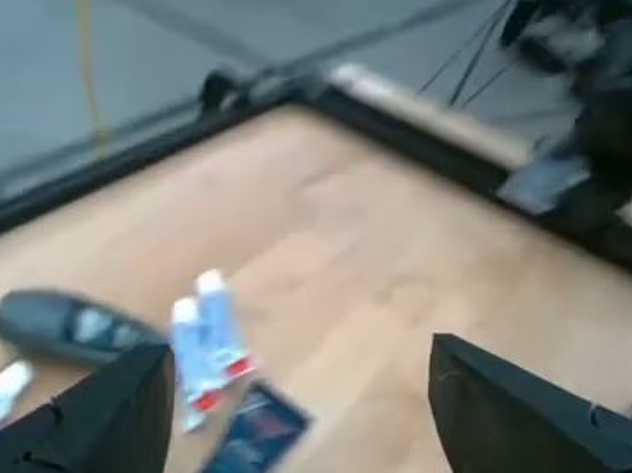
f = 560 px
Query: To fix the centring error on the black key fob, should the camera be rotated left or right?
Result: left
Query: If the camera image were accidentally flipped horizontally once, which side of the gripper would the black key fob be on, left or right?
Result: right
